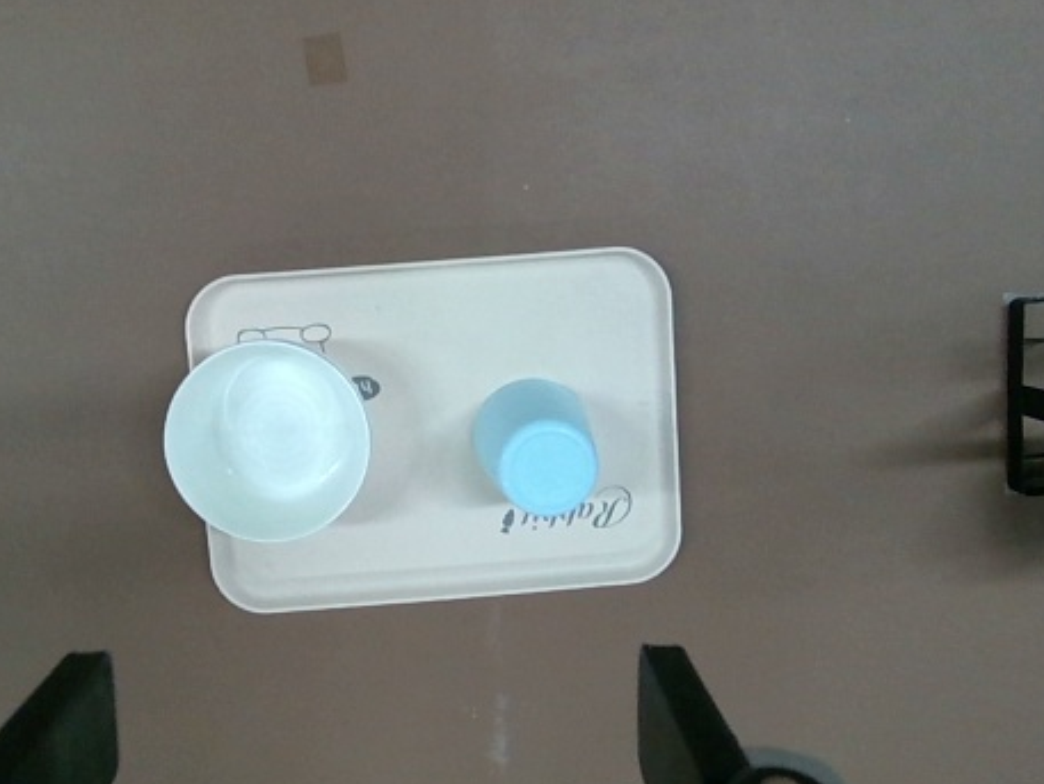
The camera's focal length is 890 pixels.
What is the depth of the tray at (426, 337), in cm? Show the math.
Real size ≈ 21.8 cm
Edge pixels: (425, 264), (449, 597)
Apparent size = √((449 - 425)² + (597 - 264)²) = 334 px
Depth = focal length × real size / apparent size = 890 × 21.8 / 334 = 58.1 cm
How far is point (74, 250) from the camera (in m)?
0.55
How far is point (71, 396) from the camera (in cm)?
56.3
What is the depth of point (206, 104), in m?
0.55
